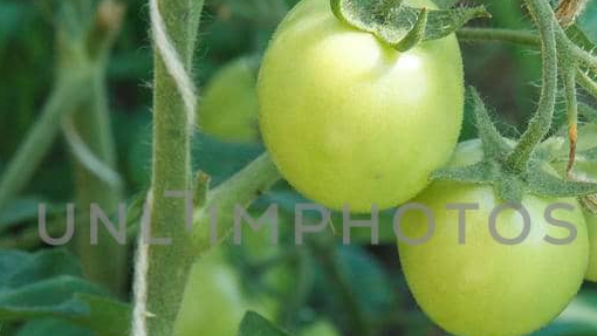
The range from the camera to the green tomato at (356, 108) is 67.2 centimetres.
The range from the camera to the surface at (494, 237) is 70.1 centimetres.
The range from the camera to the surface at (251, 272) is 111.6 centimetres.
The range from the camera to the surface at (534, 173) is 69.7 centimetres.
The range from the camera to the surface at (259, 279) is 112.1 centimetres.
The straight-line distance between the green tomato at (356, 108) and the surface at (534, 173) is 5.3 centimetres.
